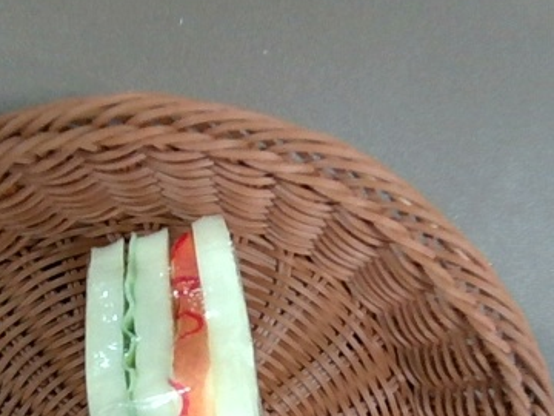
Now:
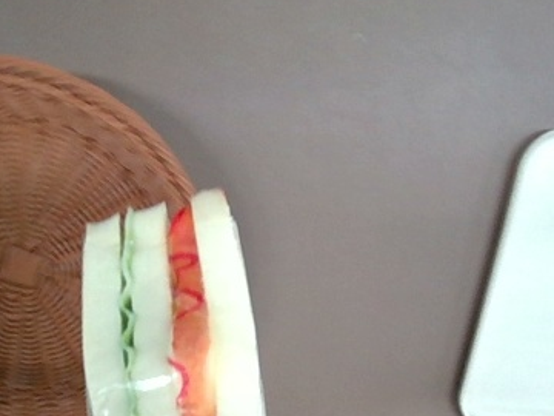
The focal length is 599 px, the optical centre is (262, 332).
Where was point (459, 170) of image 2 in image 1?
out of view
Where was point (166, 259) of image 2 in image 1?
moved
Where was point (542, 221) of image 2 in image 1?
out of view
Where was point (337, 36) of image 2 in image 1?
out of view
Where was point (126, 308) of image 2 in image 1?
moved
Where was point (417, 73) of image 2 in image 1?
out of view
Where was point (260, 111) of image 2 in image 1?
out of view
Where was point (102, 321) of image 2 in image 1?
moved
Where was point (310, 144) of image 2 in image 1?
out of view
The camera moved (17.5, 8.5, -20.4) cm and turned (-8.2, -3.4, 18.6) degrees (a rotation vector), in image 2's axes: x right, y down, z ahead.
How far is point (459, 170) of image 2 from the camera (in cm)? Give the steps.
In image 1: out of view, so can't triangulate
Depth ~ 47.8 cm
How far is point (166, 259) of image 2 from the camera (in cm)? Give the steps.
In image 1: it moved, so can't triangulate
Depth ~ 16.7 cm
